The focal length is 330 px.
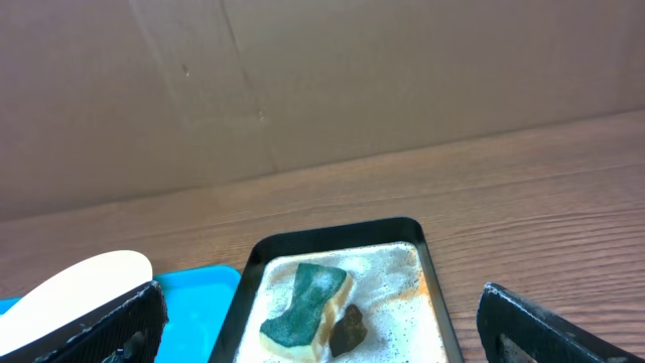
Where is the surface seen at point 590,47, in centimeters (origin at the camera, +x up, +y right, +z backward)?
(20.5, 41.8, -50.1)

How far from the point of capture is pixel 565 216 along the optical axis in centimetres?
35.5

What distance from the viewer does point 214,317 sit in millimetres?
341

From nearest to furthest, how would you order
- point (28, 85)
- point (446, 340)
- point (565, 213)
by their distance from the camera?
point (446, 340) < point (565, 213) < point (28, 85)

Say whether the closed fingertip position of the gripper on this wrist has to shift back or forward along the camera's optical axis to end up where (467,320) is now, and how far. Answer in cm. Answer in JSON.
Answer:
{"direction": "forward", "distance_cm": 17.8}

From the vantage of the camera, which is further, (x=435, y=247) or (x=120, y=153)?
(x=120, y=153)

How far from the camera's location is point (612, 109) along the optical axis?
1.781ft

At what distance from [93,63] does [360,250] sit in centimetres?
57.3

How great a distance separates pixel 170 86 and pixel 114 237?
285mm

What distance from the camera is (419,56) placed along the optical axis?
528mm

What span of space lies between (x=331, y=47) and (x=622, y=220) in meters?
0.437

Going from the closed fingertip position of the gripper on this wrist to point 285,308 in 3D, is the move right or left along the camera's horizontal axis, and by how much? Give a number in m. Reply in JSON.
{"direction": "left", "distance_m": 0.031}

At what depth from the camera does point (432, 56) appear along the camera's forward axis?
52.6 cm

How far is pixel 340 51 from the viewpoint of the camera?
0.535 m

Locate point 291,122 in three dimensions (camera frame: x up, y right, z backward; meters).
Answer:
(0.106, -0.051, -0.601)

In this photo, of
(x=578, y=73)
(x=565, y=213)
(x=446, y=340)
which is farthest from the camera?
(x=578, y=73)

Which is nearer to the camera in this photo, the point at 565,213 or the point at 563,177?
the point at 565,213

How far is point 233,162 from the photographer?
25.69 inches

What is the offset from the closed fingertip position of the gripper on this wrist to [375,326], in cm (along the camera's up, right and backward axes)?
(-8.9, 4.7, -18.1)

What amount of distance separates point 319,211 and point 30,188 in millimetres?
707

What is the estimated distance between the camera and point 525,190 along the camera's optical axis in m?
0.415

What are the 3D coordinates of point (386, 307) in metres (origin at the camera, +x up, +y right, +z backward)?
(-0.113, 0.060, -0.291)

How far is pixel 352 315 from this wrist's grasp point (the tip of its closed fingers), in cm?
21.2

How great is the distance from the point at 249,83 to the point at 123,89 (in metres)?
0.239

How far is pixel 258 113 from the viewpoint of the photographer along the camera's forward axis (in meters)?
0.597

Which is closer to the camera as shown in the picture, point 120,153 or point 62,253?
point 62,253

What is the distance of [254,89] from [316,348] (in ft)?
1.474
